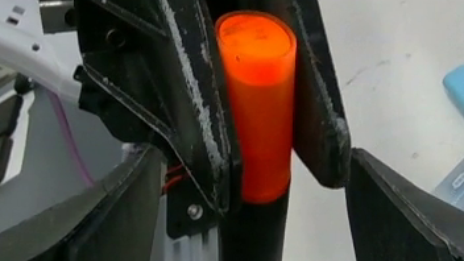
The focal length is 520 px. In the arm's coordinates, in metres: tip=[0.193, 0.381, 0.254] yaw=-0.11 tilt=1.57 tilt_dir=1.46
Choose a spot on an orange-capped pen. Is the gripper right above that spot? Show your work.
Orange-capped pen: at (259, 45)
Where the gripper would land: (250, 135)
Error right in the image: about 0.031 m
Error up in the image: about -0.015 m (measured in the arm's xy plane; from this camera angle, the point appears above the landing spot)
Image right, in the arm's axes = (cos(yaw), sin(yaw)) = (cos(-0.11), sin(-0.11)) = (0.994, -0.110)
Image up, in the arm's axes = (-sin(yaw), cos(yaw)) = (0.110, 0.994)
Move = error right * image right + error up * image up = 0.031 * (0.994, -0.110) + (-0.015) * (0.110, 0.994) = (0.029, -0.018) m
Target = tip + move = (0.193, 0.381) + (0.029, -0.018) = (0.222, 0.363) m
Length of the move = sqrt(0.029^2 + (-0.018)^2) = 0.034 m
Lined up (within 0.02 m)? 0.034 >= 0.02, so no
